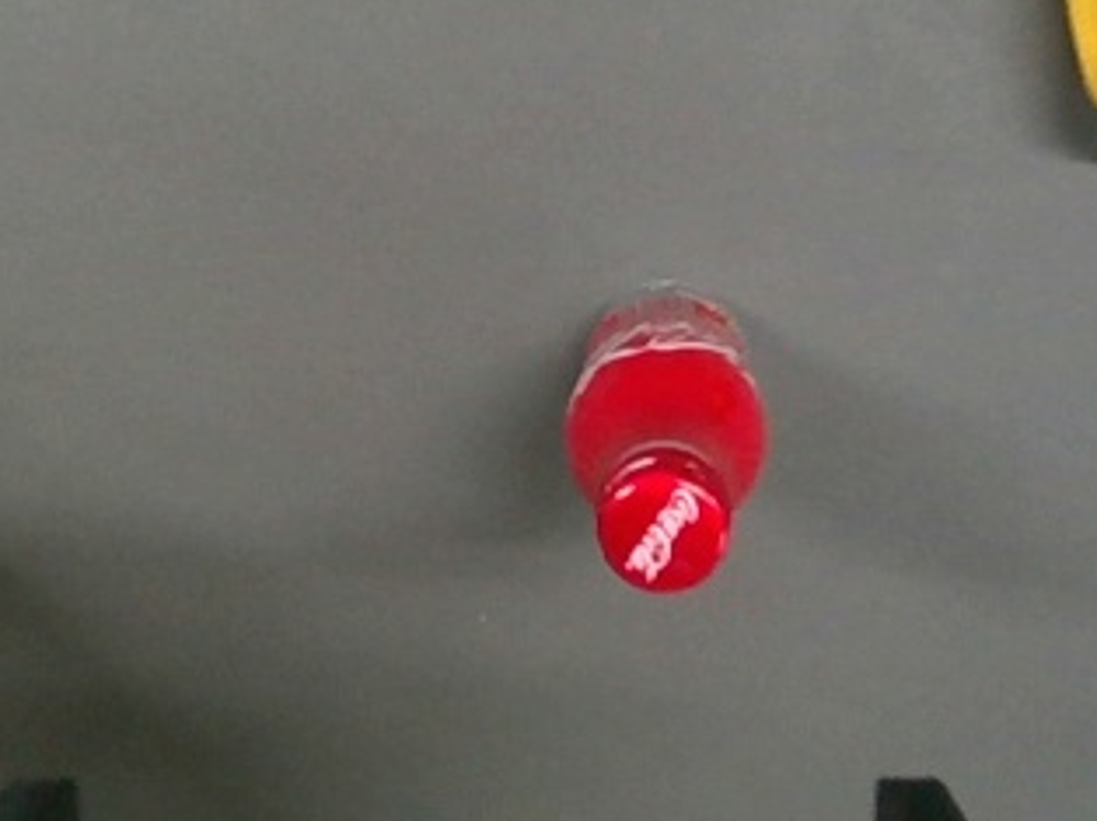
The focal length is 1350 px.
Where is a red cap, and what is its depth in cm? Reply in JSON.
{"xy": [658, 515], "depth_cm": 26.8}
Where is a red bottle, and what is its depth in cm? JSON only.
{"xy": [665, 410], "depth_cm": 31.3}
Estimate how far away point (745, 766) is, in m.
0.477
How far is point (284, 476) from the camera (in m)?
0.471
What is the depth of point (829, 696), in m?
0.471
